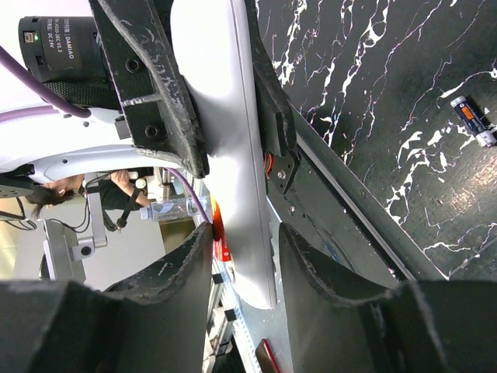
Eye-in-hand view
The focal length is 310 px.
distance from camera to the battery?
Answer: roughly 0.216 m
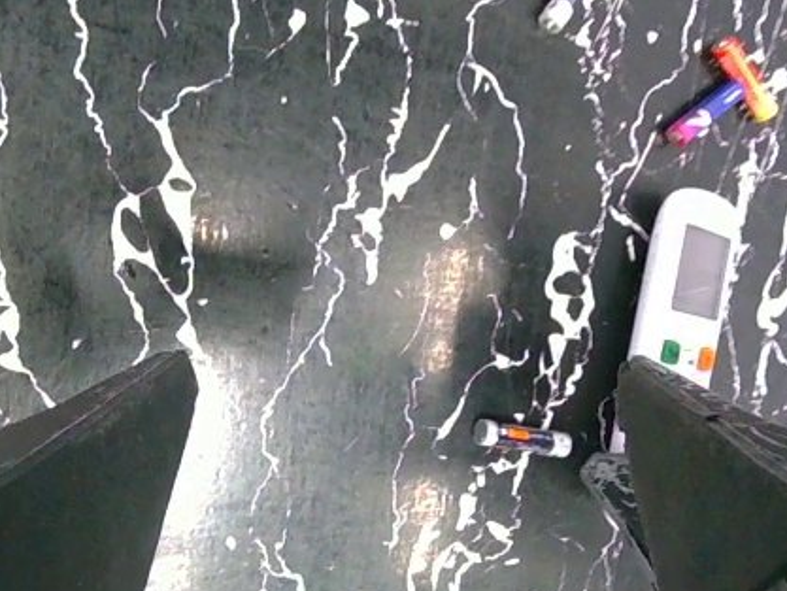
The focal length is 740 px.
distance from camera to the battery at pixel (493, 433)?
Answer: roughly 0.282 m
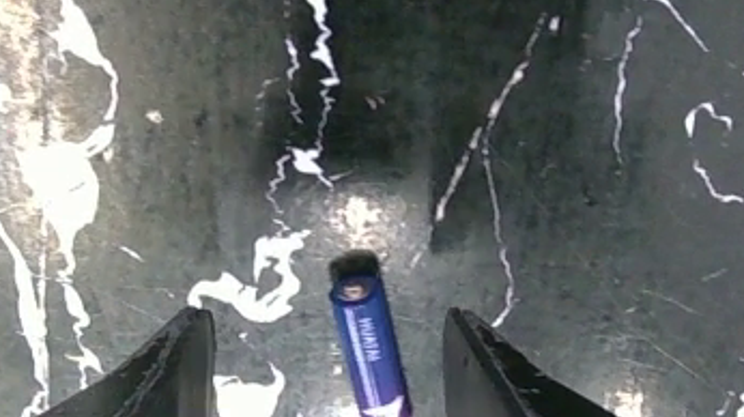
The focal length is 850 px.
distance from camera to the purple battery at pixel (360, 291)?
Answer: roughly 0.162 m
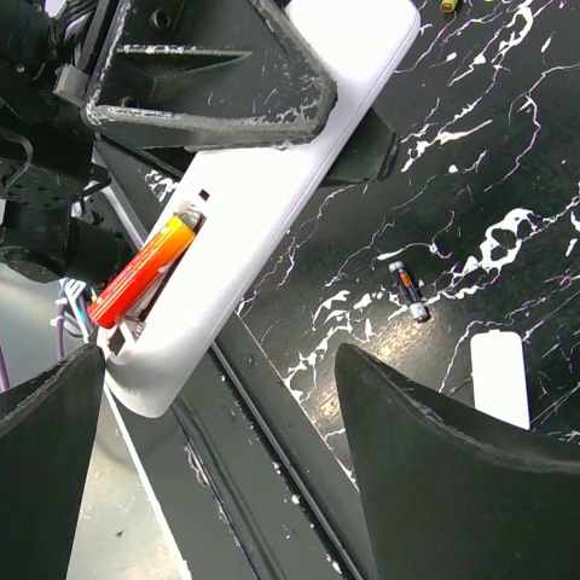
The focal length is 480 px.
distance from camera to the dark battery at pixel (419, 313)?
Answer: roughly 0.313 m
